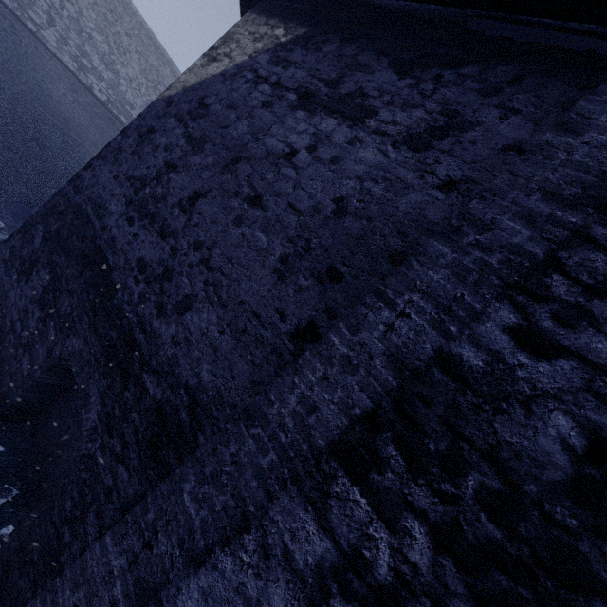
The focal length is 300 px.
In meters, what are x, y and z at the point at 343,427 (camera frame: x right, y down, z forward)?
(0.19, 0.59, 1.45)

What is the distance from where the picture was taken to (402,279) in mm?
1628

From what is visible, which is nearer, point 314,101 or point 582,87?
point 582,87

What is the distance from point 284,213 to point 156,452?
2.53 meters

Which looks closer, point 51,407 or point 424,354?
point 424,354

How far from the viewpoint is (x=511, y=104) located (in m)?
2.56

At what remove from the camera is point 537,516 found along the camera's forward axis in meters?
1.08

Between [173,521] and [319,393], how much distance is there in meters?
1.02

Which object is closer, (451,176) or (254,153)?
(451,176)

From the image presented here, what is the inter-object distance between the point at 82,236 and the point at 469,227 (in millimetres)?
5088

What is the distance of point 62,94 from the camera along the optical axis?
18.2 m

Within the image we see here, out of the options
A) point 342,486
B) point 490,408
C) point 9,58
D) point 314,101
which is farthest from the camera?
point 9,58

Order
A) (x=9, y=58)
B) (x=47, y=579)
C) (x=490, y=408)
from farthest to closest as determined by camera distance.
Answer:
(x=9, y=58), (x=47, y=579), (x=490, y=408)

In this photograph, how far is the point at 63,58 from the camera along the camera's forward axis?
17.3 metres

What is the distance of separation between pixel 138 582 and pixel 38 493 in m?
3.10

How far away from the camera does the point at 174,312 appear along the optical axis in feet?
10.5

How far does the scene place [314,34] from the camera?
4230mm

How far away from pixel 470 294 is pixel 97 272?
4368mm

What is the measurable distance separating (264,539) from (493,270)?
1.65 m

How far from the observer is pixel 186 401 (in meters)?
2.75

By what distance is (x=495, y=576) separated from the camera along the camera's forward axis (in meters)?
1.06

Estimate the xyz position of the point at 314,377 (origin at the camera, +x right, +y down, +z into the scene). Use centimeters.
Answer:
(6, 39, 160)

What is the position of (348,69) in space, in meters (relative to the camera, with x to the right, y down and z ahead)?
(0.54, -2.79, 3.62)
